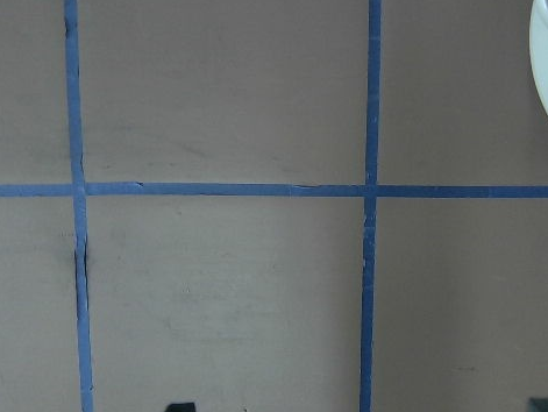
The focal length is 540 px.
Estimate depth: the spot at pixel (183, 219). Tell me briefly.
45.4 centimetres.
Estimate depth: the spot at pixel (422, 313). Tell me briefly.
44.6 centimetres.
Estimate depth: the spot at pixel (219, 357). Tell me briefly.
46.4 centimetres.
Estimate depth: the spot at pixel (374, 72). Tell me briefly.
42.8 centimetres.
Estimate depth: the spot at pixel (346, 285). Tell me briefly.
44.9 centimetres.
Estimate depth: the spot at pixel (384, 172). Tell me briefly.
43.6 centimetres.
